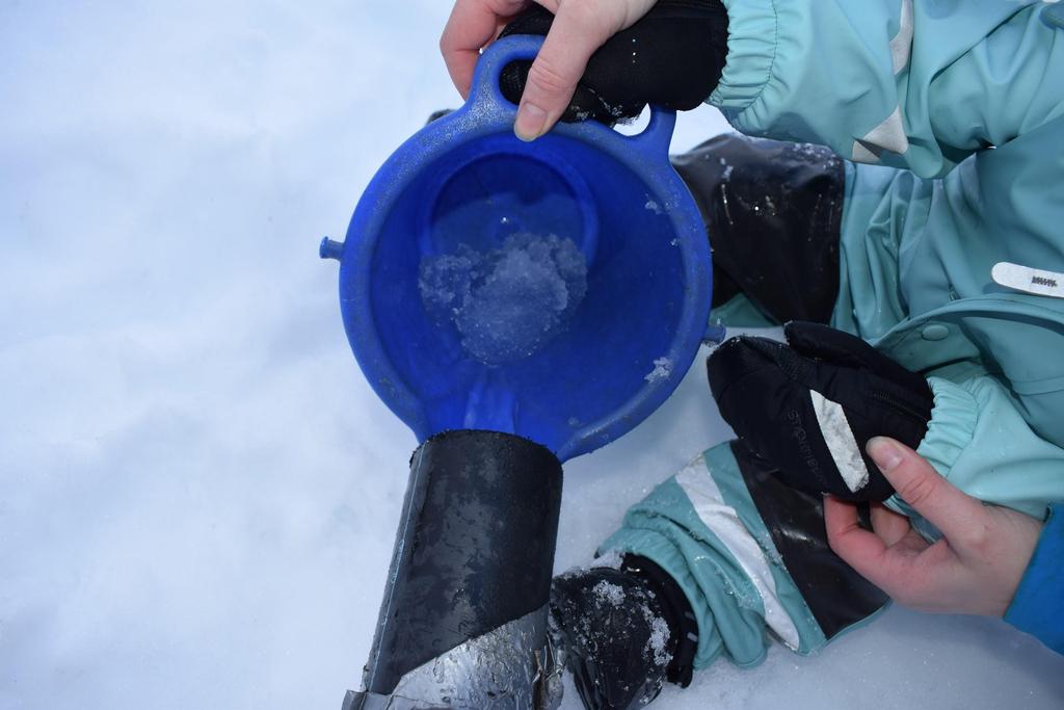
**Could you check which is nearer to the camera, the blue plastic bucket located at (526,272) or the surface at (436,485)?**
the surface at (436,485)

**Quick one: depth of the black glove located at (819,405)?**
about 25.8 inches

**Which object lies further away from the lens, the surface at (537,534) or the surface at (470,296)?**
the surface at (470,296)

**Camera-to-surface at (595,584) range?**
about 28.0 inches

